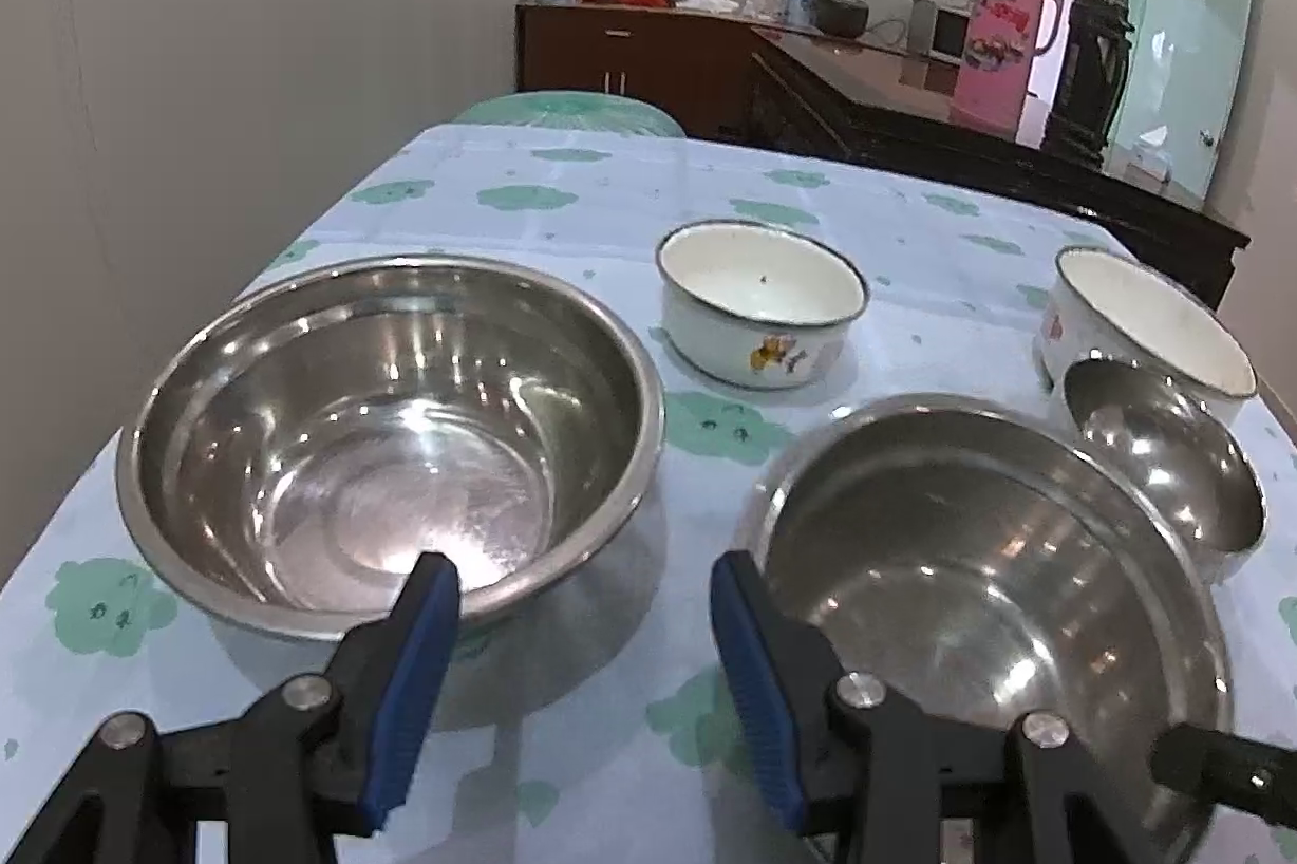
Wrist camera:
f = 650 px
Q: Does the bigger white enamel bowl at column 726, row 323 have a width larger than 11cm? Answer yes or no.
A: No
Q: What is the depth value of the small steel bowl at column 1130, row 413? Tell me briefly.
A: Maybe 22.5cm.
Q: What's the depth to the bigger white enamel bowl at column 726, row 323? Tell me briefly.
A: Depth: 26.7cm.
